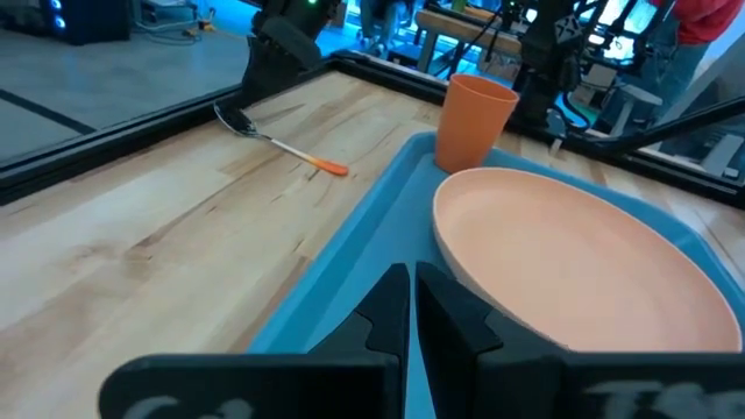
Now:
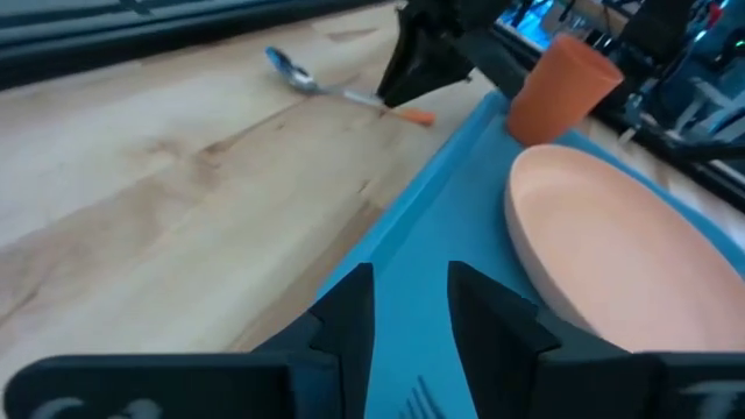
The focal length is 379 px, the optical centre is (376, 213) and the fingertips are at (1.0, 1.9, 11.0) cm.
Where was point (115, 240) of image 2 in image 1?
[44, 347]
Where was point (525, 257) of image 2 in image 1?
[460, 276]
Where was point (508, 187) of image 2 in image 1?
[432, 216]
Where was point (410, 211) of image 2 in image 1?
[339, 255]
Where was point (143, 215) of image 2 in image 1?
[73, 319]
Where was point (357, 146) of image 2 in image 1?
[290, 210]
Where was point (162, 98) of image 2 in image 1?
[93, 208]
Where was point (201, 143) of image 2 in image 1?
[134, 240]
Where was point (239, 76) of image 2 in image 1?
[171, 172]
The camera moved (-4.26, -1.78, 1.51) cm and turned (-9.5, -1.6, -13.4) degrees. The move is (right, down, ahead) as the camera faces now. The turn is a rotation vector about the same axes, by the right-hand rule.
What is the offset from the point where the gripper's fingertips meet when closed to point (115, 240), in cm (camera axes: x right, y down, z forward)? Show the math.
Same point in image 1: (44, 347)
Lens distortion: small
Without the rotation = (44, 347) rotated by (9.5, 1.6, 13.4) degrees = (57, 204)
Shift in x = 57 − 115 = -58 px
Pixels from centre = 57 − 376 = -319 px
Depth = (focal length × move right − pixels from centre × move ahead) ÷ shift = (379 × (-4.26) − (-319) × 1.51) ÷ (-58) = (-1614.54 − (-481.69)) ÷ (-58) = -1132.85 ÷ (-58) = 19.5 cm
Right of the camera ≈ -13.6 cm
Down from the camera ≈ 1.4 cm
From the fingertips = (right, down, depth) − fingertips = (-13.6, 1.4, 19.5) − (1.0, 1.9, 11.0) = (-14.6, -0.5, 8.5) cm
Between the fingers? no
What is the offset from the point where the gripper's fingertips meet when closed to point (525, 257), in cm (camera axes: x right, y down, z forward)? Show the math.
Same point in image 1: (460, 276)
Lens distortion: small
Without the rotation = (460, 276) rotated by (9.5, 1.6, 13.4) degrees = (460, 232)
Shift in x = 460 − 525 = -65 px
Pixels from centre = 460 − 376 = 84 px
Depth = (focal length × move right − pixels from centre × move ahead) ÷ shift = (379 × (-4.26) − 84 × 1.51) ÷ (-65) = (-1614.54 − 126.84) ÷ (-65) = -1741.38 ÷ (-65) = 26.8 cm
Right of the camera = (x − centre x) × depth ÷ focal length = (525 − 376) × 26.8 ÷ 379 = 10.5 cm
Down from the camera = (y − centre y) × depth ÷ focal length = (257 − 213) × 26.8 ÷ 379 = 3.1 cm
From the fingertips = (right, down, depth) − fingertips = (10.5, 3.1, 26.8) − (1.0, 1.9, 11.0) = (9.5, 1.2, 15.8) cm
Between the fingers? no
